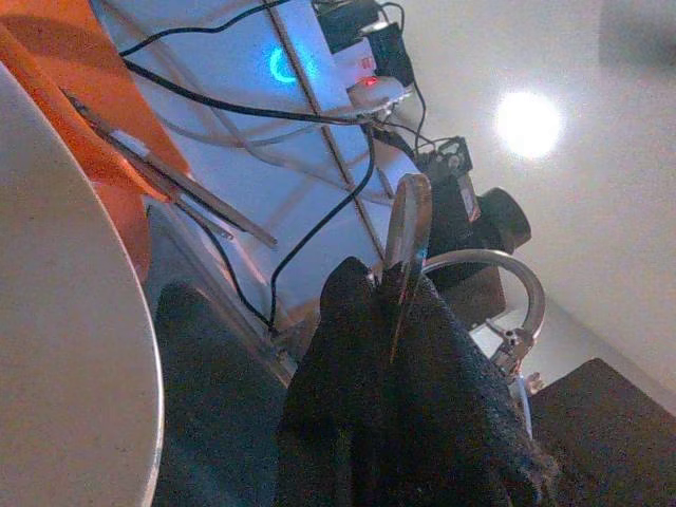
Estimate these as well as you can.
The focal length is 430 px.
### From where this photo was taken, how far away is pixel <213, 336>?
46.4 centimetres from the camera.

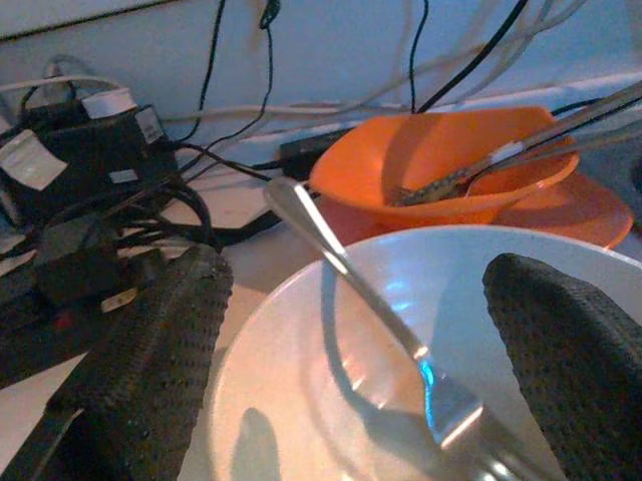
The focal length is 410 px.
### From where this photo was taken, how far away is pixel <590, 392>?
6.5 centimetres from the camera.

